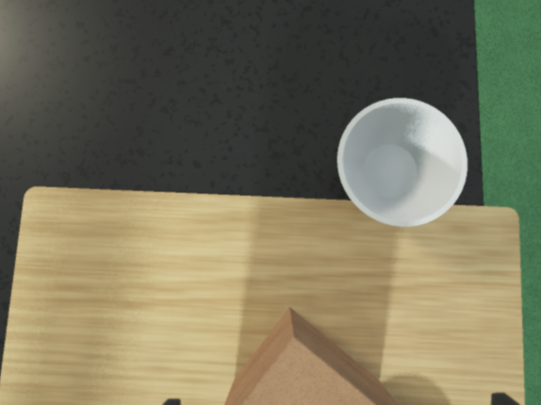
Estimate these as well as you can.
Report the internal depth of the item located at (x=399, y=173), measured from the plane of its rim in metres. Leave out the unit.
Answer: 0.057
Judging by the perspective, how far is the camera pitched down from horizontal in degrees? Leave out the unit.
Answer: 85
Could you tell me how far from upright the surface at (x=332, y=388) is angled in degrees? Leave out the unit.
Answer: 90
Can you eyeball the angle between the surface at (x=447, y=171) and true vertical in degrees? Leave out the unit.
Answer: 23
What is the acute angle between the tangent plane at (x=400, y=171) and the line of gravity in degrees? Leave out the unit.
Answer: 90
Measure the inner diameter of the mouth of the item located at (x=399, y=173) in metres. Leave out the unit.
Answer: 0.103
